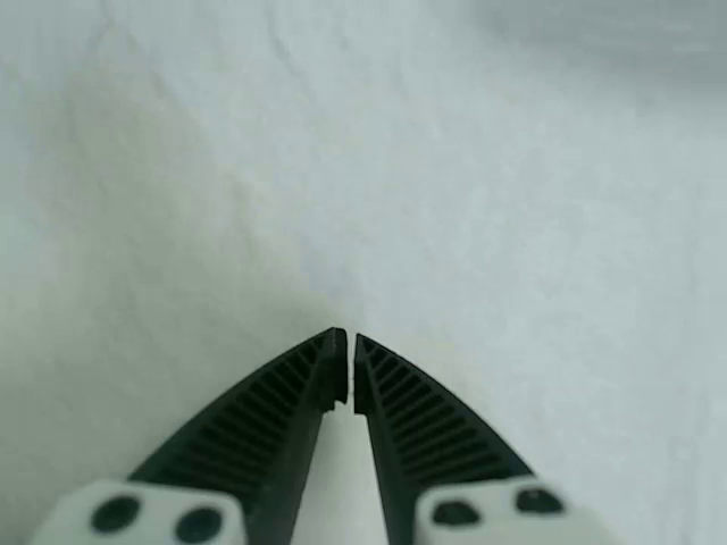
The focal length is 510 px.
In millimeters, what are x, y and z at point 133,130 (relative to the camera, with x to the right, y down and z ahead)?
(-69, -41, 148)

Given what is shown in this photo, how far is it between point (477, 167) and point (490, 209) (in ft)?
0.04

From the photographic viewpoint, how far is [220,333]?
0.461ft

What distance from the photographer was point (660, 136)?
5.81 inches

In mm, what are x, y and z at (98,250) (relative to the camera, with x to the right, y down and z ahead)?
(-77, -6, 143)

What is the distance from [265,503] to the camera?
0.08 metres

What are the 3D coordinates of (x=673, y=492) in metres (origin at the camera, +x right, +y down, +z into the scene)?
(0.079, 0.058, 0.136)

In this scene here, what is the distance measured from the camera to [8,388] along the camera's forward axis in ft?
0.45

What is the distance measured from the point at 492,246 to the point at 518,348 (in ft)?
0.09

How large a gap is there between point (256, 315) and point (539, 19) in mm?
119

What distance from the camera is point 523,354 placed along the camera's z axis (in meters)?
0.14

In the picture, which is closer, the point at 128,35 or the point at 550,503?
the point at 550,503

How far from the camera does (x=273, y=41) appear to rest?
5.96 inches

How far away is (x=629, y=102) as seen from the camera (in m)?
0.15

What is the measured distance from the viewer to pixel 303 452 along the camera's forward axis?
0.324ft

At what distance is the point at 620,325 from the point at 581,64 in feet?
0.25

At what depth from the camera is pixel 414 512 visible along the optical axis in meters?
0.08

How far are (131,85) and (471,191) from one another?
4.07 inches

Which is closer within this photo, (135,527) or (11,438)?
(135,527)

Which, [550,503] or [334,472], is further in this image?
[334,472]

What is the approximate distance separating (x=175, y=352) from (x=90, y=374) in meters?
0.02
